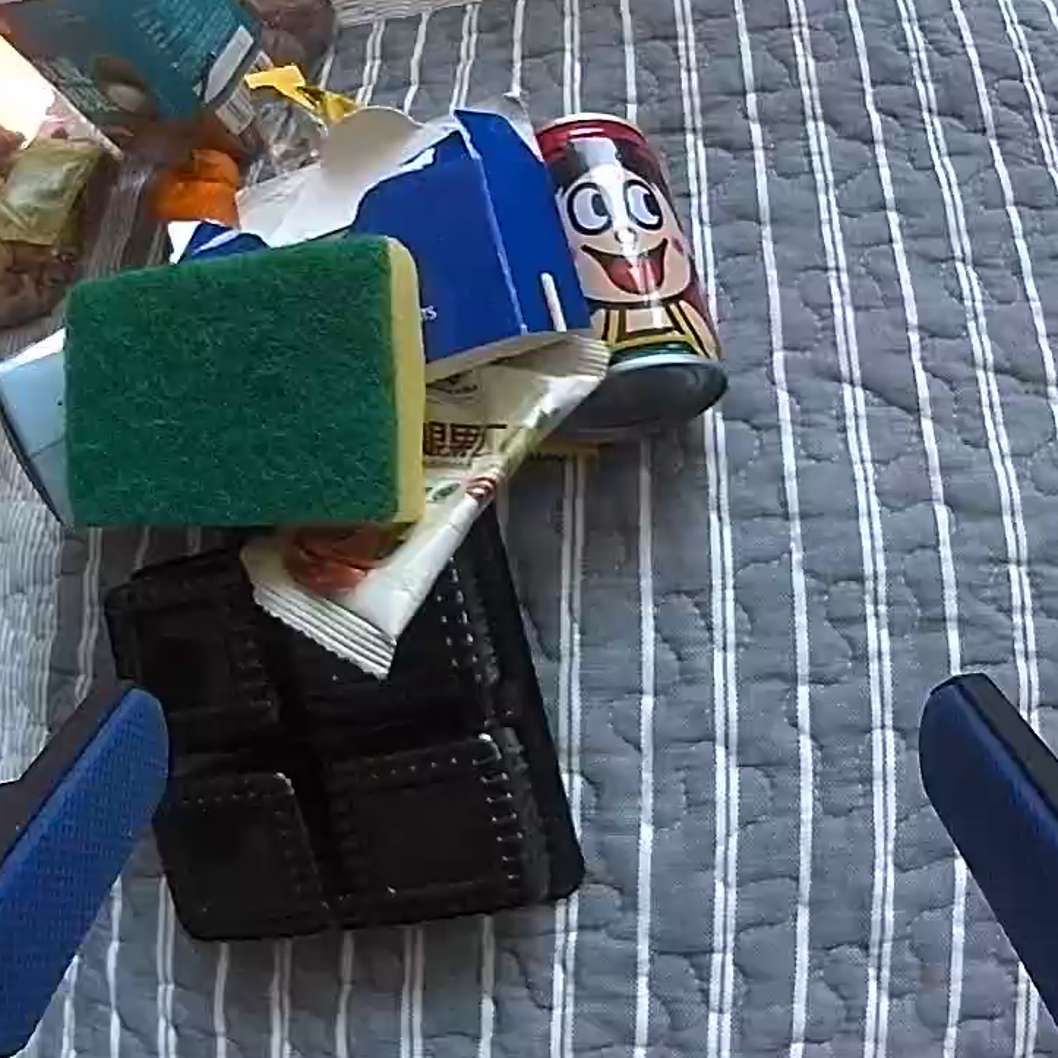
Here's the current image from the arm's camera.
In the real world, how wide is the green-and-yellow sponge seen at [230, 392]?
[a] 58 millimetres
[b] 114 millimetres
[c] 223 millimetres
[a] 58 millimetres
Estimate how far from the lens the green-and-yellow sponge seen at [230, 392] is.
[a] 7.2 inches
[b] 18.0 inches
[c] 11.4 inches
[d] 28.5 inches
[a] 7.2 inches
